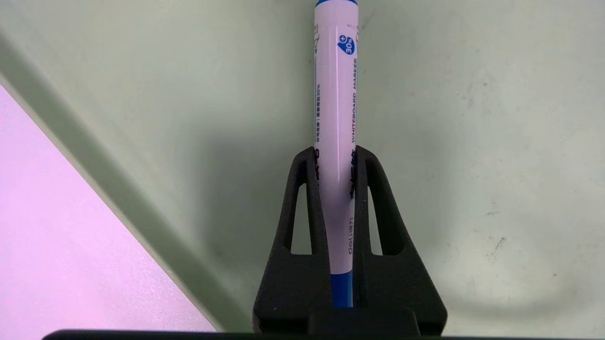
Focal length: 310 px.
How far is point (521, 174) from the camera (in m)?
0.134
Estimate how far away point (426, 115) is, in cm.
13.1
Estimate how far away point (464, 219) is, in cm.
13.4
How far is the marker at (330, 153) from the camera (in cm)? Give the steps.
Physical size ≈ 1.3 cm
Opposite edges: (316, 153), (354, 153)
Size in the image = 354 − 316 = 38 px
Distance = focal length × physical size / size in the image = 310 × 1.3 / 38 = 10.6 cm
